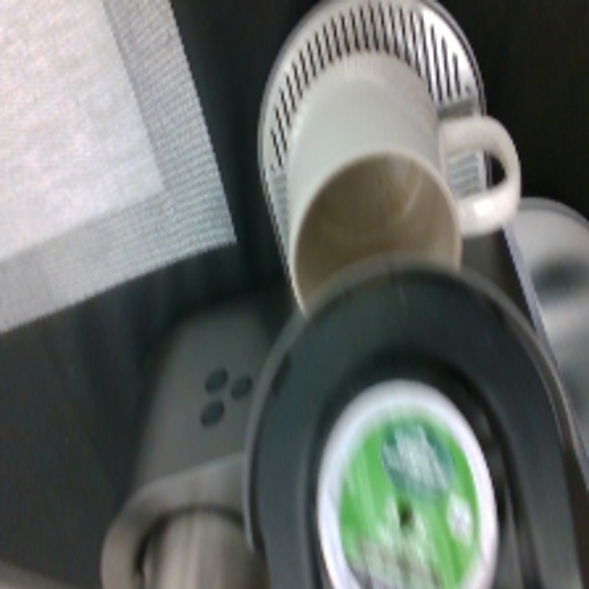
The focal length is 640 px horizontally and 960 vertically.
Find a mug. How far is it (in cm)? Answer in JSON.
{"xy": [372, 151], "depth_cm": 33.0}
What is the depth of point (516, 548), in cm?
20.0
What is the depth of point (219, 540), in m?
0.398
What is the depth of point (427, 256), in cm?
39.6
